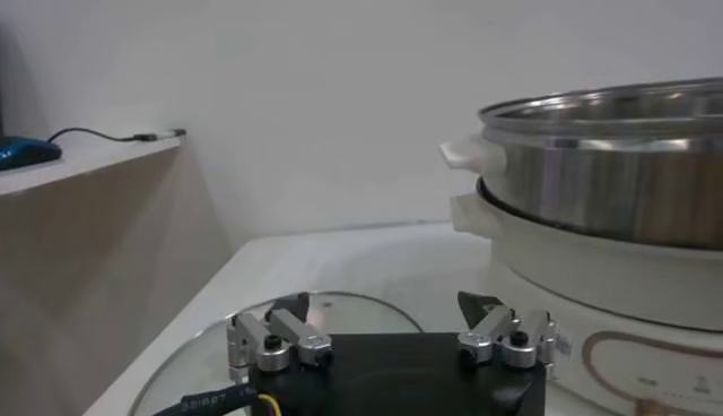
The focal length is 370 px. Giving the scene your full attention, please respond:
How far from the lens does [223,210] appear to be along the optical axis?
2.356ft

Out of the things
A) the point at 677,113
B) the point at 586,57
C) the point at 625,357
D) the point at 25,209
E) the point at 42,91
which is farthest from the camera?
the point at 25,209

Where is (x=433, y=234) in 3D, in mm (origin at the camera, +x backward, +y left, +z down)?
(-638, -117, 39)

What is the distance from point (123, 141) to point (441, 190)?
55.5 cm

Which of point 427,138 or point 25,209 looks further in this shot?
point 25,209

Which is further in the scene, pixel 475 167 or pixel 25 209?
pixel 25 209

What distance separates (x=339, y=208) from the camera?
69.8cm

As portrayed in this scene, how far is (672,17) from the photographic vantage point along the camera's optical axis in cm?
54.9

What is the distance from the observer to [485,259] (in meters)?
0.532

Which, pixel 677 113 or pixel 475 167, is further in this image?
pixel 677 113

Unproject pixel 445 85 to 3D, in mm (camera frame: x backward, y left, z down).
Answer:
(-608, -132, -207)

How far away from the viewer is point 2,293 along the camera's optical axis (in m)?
0.827

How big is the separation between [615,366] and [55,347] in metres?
1.119

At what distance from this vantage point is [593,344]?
254 mm

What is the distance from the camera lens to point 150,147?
599mm

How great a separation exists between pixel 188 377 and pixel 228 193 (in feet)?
1.297

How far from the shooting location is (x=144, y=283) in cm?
78.9

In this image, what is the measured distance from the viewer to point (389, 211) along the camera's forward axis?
27.27 inches

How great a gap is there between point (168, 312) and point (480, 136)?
0.778 metres

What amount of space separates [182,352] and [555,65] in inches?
26.05

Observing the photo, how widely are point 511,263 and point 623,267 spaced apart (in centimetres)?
8.6

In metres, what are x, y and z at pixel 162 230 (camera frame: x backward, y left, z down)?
(-0.743, 0.409, 0.037)

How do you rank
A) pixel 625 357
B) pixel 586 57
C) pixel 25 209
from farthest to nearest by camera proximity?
pixel 25 209 > pixel 586 57 > pixel 625 357
